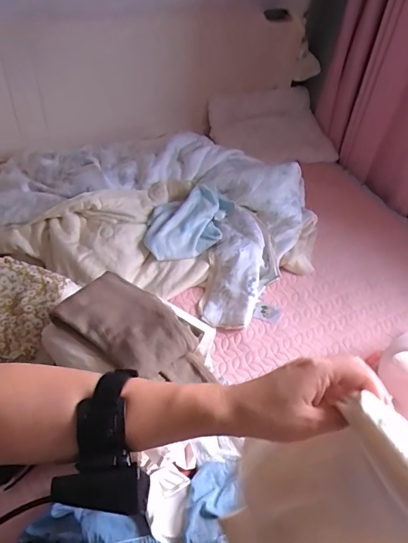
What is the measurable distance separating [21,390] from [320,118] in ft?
5.282

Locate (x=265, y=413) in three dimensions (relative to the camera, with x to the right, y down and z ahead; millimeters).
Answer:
(46, 106, 302)

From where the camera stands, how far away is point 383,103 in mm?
1403

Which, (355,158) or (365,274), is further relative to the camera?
(355,158)

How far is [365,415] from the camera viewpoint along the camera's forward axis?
11.28 inches

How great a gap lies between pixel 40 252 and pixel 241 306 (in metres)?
0.613

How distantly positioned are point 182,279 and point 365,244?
2.337 feet

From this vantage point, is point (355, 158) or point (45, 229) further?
point (355, 158)

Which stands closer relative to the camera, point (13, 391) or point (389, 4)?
point (13, 391)

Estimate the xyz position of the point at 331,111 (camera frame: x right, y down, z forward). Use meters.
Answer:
(0.505, -0.635, 1.609)

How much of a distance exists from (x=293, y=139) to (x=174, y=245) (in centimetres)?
83.4

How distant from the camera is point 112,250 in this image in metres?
1.123

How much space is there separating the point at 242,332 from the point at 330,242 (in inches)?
21.15

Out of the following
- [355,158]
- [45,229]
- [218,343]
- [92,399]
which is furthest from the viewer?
[355,158]

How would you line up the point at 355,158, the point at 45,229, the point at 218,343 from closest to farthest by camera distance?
1. the point at 218,343
2. the point at 45,229
3. the point at 355,158

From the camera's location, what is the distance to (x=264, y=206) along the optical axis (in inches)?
50.18

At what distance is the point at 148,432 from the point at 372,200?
1512 mm

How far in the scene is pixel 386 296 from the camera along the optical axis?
124.8 cm

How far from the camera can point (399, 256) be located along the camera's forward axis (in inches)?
55.08

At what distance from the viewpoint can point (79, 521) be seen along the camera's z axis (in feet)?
2.218

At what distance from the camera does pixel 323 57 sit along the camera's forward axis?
5.353 ft

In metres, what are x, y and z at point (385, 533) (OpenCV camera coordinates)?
(0.175, 0.253, 0.391)

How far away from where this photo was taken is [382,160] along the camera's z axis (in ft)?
4.954
